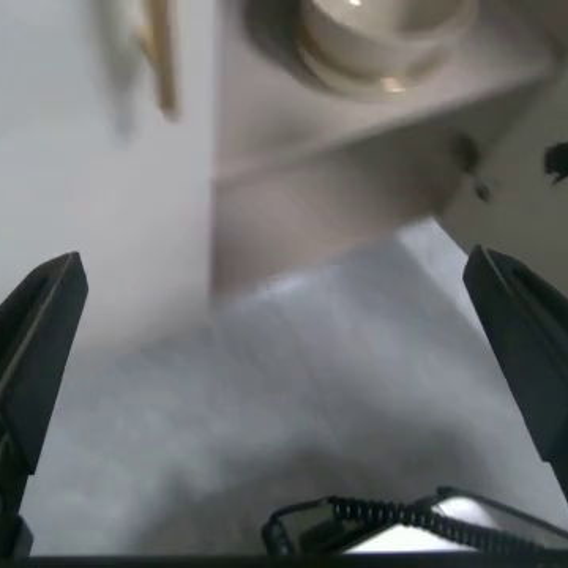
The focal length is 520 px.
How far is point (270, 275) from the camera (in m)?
0.686
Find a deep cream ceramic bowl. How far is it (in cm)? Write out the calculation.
Pixel: (379, 38)
Opposite edges: (302, 39), (461, 39)
Size in the image = 461 − 302 = 159 px
True size ≈ 13.5 cm
Depth = focal length × true size / size in the image = 520 × 13.5 / 159 = 44.2 cm
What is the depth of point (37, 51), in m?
0.218
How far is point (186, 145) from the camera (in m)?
0.326
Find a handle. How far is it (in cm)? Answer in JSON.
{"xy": [155, 33], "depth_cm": 21.0}
